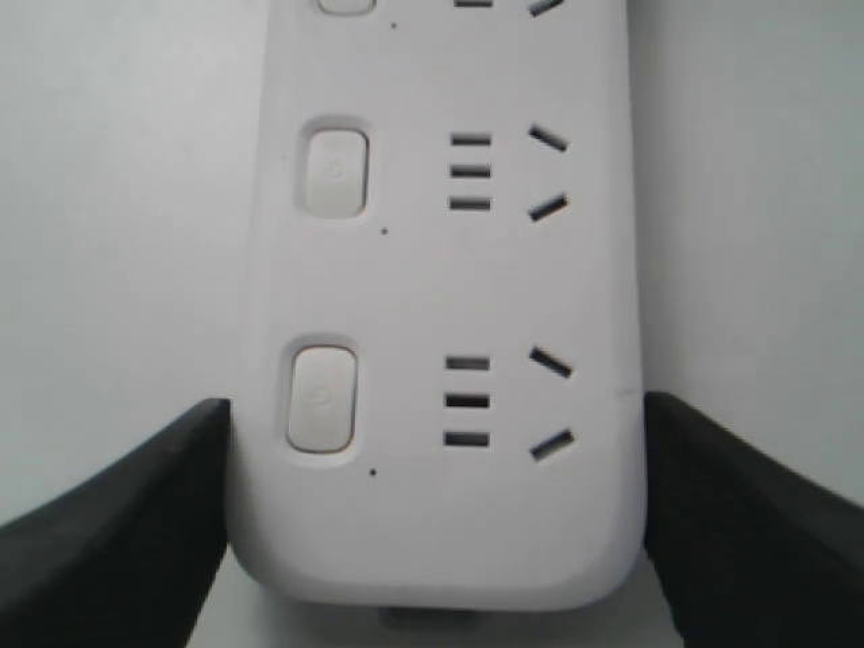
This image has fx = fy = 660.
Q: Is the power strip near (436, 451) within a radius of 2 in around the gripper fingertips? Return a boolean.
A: true
